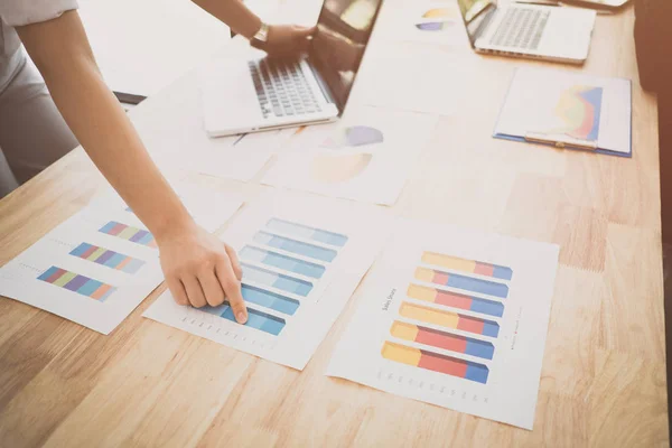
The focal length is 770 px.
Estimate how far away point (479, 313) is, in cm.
93.3
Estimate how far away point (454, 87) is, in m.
1.371
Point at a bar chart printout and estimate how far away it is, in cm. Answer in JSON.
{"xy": [286, 279], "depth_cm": 100.0}
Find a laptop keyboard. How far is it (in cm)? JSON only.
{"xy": [282, 89], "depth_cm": 135.6}
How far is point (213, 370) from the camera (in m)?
0.897
